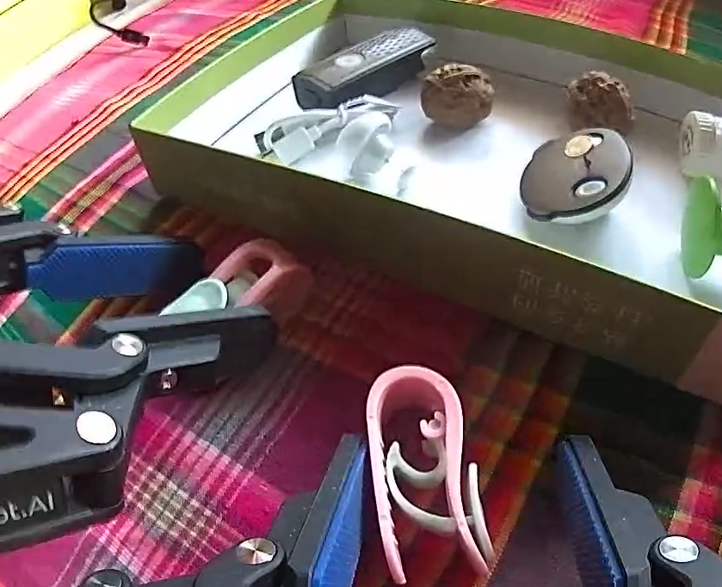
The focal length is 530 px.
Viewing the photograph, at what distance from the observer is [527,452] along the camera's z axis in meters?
0.123

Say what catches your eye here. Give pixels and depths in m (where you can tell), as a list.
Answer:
- yellow boxes (5, 15)
- curved pink clip (418, 458): 0.118 m

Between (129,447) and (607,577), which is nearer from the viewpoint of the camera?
(607,577)

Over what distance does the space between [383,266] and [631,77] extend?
0.151 metres

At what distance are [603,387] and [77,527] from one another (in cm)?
12.9

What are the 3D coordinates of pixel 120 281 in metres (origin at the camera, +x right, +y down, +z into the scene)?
(-0.076, -0.004, 0.154)

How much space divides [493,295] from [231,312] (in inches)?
2.71

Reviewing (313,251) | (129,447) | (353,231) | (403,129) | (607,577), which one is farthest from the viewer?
(403,129)

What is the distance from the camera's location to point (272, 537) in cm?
8.4

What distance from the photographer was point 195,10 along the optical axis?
0.374 metres

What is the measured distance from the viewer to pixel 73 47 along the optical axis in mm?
397

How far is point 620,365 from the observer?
131mm

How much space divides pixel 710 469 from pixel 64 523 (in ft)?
0.478

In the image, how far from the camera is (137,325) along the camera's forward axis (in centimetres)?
11.2

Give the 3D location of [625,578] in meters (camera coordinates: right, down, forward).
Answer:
(0.038, 0.043, 0.063)

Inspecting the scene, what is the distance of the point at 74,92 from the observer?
314 millimetres

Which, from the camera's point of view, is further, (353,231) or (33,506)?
(353,231)

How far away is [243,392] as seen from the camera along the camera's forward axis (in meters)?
0.146
